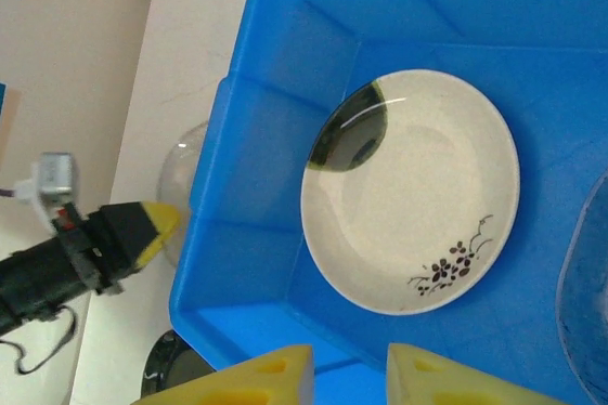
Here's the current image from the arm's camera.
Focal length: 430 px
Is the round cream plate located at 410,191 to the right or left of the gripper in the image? Right.
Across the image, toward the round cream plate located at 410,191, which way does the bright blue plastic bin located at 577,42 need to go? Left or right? Left.
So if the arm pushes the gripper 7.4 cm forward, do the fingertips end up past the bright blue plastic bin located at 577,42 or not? No.
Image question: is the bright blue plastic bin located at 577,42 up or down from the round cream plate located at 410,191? Up.
